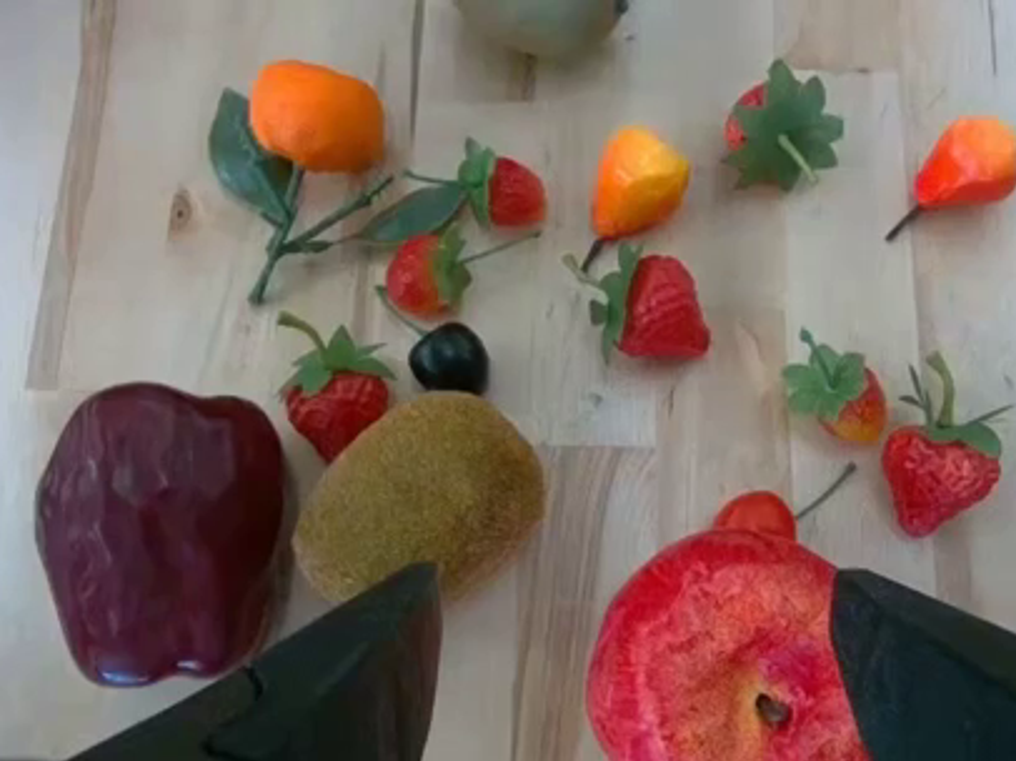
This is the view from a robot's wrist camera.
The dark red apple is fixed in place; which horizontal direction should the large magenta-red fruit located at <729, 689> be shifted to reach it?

Left

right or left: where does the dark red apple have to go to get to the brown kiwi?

Right

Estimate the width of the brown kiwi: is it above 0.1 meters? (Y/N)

N

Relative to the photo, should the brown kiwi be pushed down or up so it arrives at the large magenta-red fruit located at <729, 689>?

Down

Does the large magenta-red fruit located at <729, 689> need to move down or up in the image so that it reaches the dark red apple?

Up

